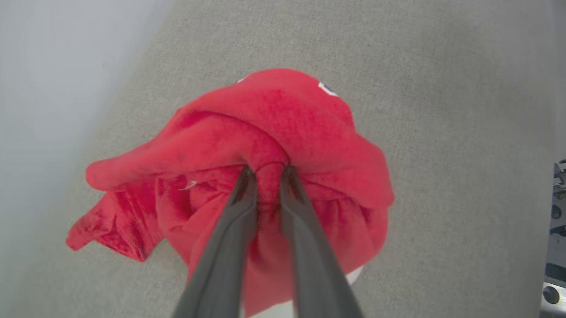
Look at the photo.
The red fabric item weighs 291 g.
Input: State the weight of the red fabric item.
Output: 291 g
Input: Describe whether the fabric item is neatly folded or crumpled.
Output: It is crumpled and bunched up.
Input: Can you estimate how far pixel (534, 205) is from the spot at (450, 84)? Report lengths in cm.
Output: 14.4
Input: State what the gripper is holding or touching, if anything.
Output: The gripper's fingers are pinching a piece of red cloth.
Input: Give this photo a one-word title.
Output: Cloth
